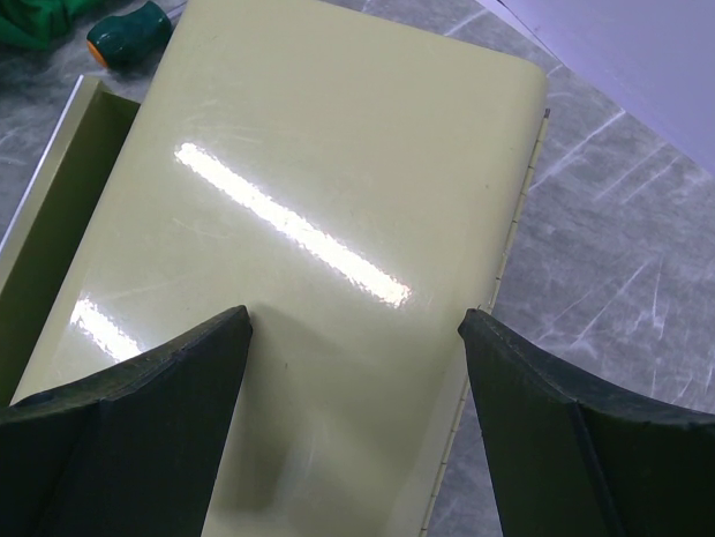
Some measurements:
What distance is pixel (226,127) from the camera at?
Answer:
Approximately 6.4in.
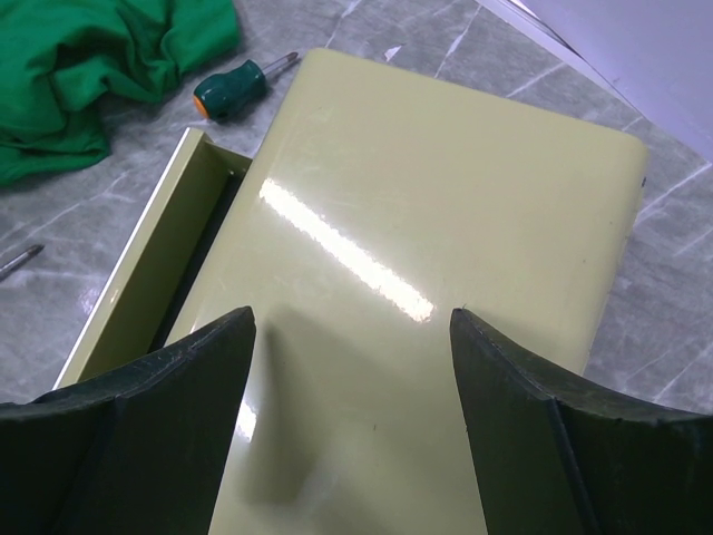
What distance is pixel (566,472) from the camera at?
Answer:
Approximately 2.5in.
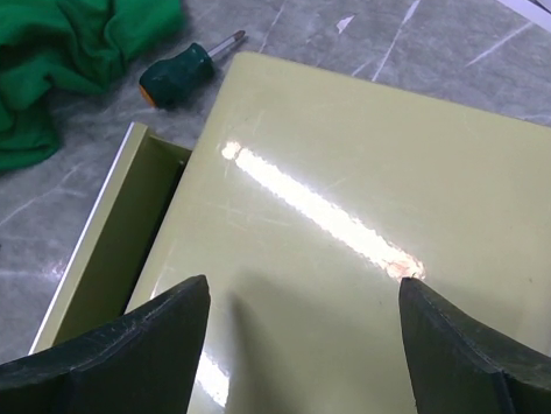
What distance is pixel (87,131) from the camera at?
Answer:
Approximately 16.0in.
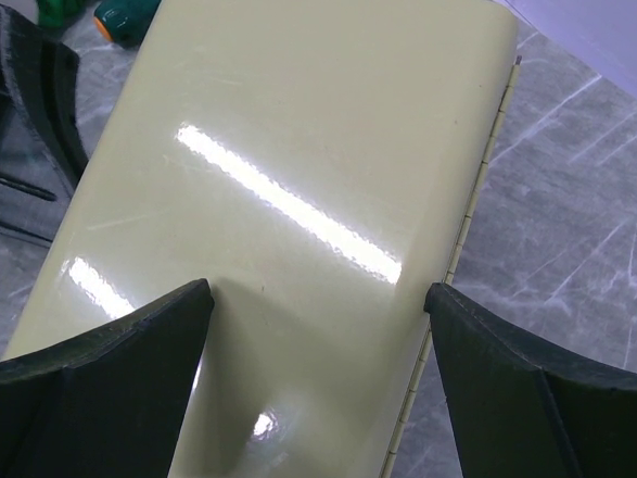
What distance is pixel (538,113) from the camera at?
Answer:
Approximately 14.4in.
